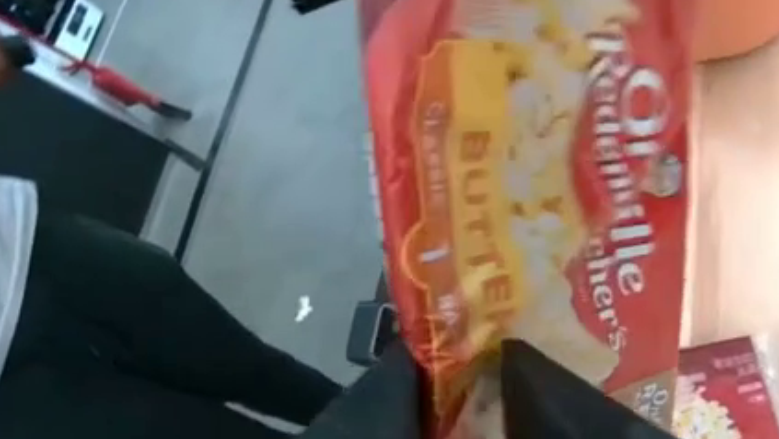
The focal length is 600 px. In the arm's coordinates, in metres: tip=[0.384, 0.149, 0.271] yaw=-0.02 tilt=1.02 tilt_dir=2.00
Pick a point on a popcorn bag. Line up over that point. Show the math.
Popcorn bag: pixel (525, 17)
Where the gripper would land: (465, 361)
Error right in the image ≈ 0.029 m
Error up in the image ≈ 0.050 m
Image right, in the arm's axes = (cos(yaw), sin(yaw)) = (cos(-0.02), sin(-0.02)) = (1.000, -0.020)
Image up, in the arm's axes = (-sin(yaw), cos(yaw)) = (0.020, 1.000)
Move = error right · image right + error up · image up = 0.029 · (1.000, -0.020) + 0.050 · (0.020, 1.000) = (0.030, 0.049) m
New position = tip + move = (0.384, 0.149) + (0.030, 0.049) = (0.414, 0.198) m
Distance to move = √(0.030² + 0.049²) = 0.057 m
Lined up already (within 0.02 m)? 0.057 ≥ 0.02, so no
